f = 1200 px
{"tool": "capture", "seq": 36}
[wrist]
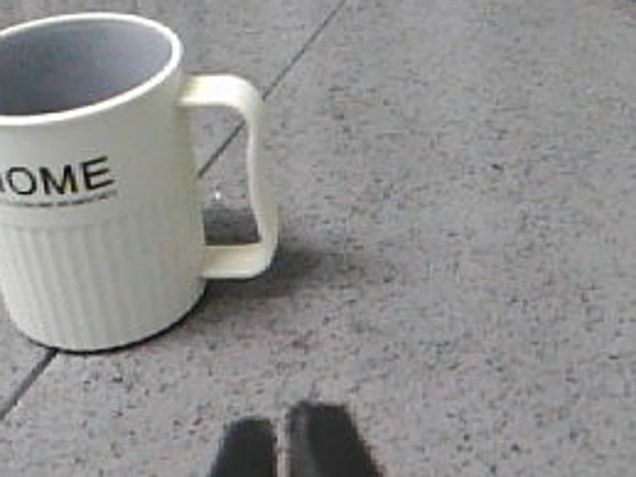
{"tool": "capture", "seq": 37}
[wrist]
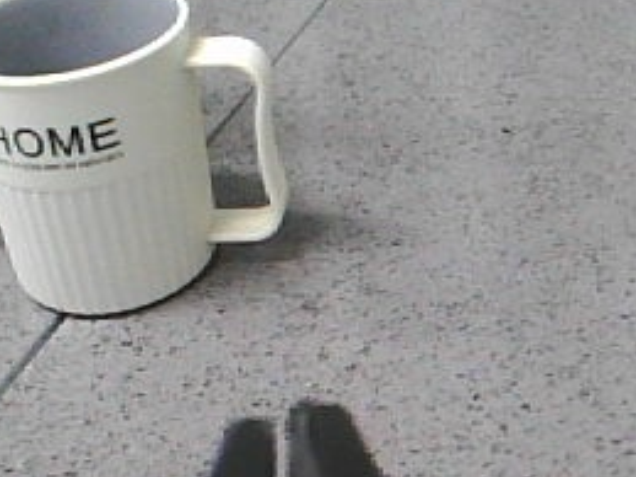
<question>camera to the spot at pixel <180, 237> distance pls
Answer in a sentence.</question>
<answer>Its depth is about 15.7 inches.</answer>
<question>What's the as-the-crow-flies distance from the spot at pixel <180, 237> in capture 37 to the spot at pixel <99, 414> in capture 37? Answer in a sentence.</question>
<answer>I'd say 2.6 inches.</answer>
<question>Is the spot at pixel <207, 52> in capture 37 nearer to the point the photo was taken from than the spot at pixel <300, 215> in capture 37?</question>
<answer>yep</answer>
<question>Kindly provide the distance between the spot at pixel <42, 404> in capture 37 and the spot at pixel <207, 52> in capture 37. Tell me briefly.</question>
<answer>About 4.8 inches, straight-line.</answer>
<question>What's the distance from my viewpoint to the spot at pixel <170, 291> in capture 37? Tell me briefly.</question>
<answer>About 16.1 inches from the camera.</answer>
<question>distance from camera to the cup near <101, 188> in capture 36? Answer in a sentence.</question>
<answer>I'd say 14.3 inches.</answer>
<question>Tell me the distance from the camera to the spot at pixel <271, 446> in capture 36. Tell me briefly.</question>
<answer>4.2 inches or so.</answer>
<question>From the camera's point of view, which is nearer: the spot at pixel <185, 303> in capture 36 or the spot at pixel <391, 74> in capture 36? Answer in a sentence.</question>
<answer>That would be the spot at pixel <185, 303> in capture 36.</answer>
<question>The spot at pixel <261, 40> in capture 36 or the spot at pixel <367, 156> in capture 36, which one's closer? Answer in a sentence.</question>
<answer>Pretty sure it's the spot at pixel <367, 156> in capture 36.</answer>
